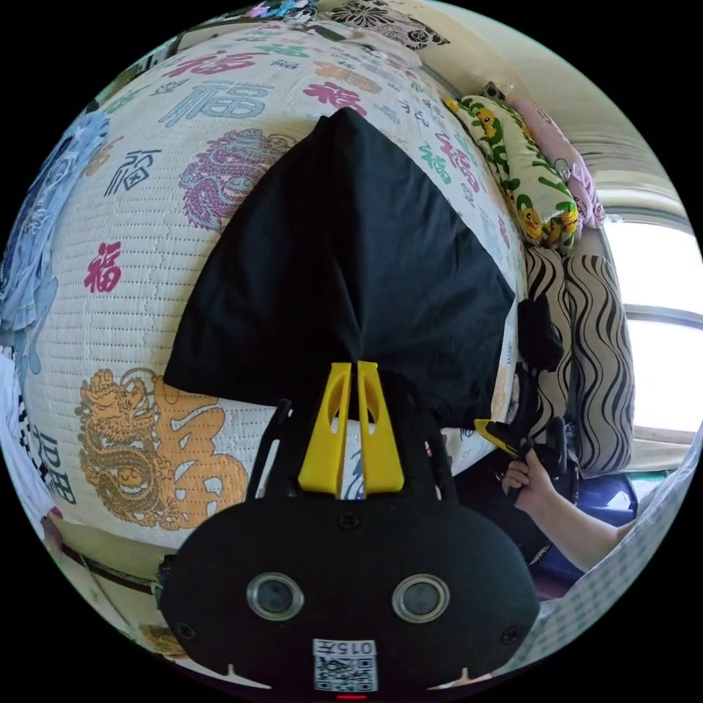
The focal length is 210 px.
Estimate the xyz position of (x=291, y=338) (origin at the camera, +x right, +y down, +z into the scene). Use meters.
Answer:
(-0.055, -0.019, 0.176)

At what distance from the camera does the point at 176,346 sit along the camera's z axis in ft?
0.415

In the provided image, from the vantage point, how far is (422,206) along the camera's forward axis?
0.238 meters

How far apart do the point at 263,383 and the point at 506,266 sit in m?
0.758

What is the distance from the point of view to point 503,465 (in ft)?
2.054

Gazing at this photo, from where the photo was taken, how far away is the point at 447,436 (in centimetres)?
34.4

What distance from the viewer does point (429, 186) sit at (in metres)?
0.240

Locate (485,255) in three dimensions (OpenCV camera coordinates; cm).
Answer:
(27.4, -21.8, 34.8)

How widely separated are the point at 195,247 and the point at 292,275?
95 millimetres

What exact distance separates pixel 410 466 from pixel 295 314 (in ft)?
0.499

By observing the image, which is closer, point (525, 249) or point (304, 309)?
point (304, 309)

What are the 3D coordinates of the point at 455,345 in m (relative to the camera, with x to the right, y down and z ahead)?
(0.168, -0.024, 0.319)

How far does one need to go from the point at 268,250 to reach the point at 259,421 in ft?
0.510

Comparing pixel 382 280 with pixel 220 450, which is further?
pixel 382 280

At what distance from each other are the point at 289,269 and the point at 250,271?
0.035 metres

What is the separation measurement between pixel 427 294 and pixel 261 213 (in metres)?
0.226

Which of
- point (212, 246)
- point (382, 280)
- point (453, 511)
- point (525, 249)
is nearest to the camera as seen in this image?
point (453, 511)

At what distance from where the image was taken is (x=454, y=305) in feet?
0.998

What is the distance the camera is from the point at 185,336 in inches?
5.12

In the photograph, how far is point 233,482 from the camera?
6.28 inches

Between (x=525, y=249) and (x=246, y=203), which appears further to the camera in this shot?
(x=525, y=249)

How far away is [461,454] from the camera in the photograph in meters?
0.390

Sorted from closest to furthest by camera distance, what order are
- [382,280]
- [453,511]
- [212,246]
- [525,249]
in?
[453,511]
[212,246]
[382,280]
[525,249]
